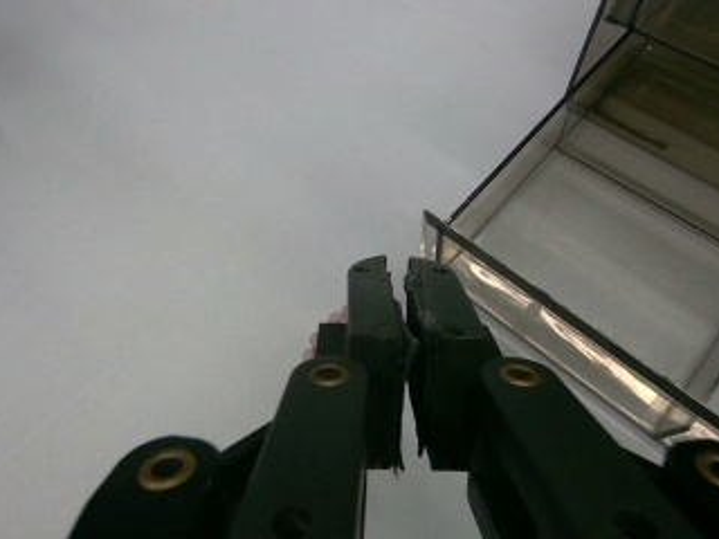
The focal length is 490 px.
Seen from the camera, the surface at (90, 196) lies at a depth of 6.9 inches.
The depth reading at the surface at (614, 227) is 6.2 inches.
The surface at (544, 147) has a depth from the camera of 6.8 inches.
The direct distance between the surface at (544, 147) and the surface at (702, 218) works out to 2.1 inches.
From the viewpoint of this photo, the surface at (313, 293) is 6.0 inches away.
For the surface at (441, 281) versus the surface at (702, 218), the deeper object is the surface at (702, 218).
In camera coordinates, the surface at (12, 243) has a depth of 6.6 inches.
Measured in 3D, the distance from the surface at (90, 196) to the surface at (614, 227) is 7.1 inches.
